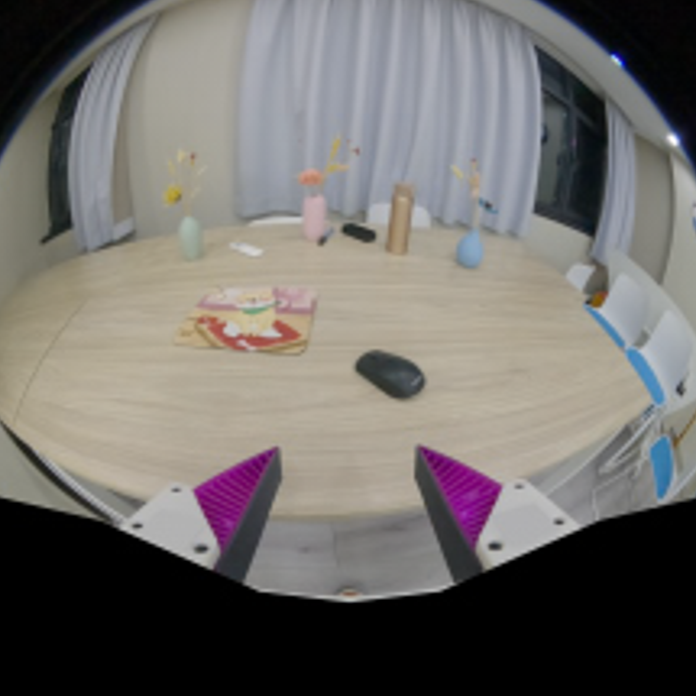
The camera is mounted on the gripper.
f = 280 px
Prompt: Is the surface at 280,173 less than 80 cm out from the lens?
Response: no

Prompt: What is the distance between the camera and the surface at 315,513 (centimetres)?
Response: 27 cm or so.

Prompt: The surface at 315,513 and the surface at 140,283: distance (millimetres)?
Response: Around 741 mm, point to point.

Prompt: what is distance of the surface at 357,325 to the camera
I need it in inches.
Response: 21 in, roughly.

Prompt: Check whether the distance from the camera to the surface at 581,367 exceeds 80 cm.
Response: no

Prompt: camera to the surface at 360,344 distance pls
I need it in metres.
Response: It's about 0.48 m away.

